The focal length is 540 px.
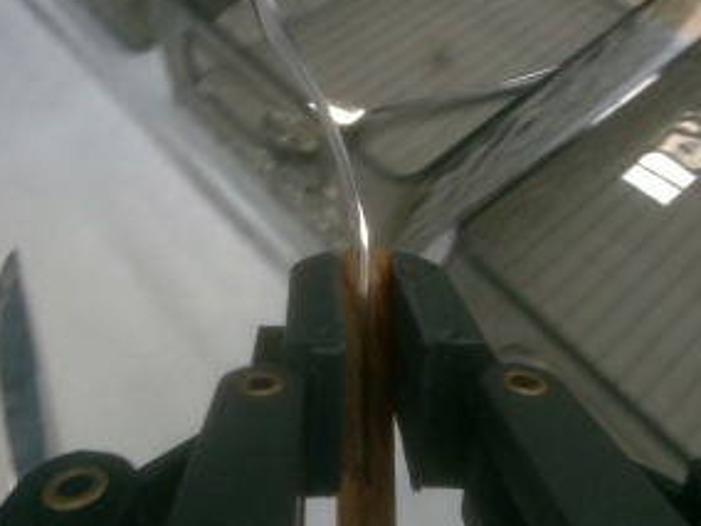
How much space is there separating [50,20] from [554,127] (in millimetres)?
273

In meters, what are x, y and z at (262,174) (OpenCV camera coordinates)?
(-0.039, -0.040, 0.237)

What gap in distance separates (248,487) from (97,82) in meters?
0.277

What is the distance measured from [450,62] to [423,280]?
0.240m

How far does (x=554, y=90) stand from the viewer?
0.672 feet

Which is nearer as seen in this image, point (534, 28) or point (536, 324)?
point (536, 324)

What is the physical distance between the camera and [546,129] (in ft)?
0.797

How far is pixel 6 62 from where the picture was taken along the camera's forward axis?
0.270 metres

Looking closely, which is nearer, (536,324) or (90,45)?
(536,324)

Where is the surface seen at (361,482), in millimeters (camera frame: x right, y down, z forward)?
(2, 34, 84)

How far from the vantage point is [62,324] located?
20.9 centimetres

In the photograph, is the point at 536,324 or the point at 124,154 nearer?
the point at 536,324

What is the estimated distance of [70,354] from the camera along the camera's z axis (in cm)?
20.4

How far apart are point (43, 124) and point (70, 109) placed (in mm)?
15

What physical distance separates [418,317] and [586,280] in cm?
18.6

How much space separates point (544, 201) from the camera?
0.256 metres

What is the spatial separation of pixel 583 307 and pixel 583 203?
0.054 metres

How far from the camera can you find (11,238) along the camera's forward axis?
8.83 inches

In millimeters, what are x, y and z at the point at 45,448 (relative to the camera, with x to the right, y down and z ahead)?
(-111, 67, 187)

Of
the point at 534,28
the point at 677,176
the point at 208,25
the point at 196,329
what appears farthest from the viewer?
the point at 534,28

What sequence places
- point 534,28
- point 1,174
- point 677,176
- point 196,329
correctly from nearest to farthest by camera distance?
point 196,329, point 1,174, point 677,176, point 534,28

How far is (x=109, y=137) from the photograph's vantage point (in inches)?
10.03

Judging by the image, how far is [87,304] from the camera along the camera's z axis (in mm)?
214
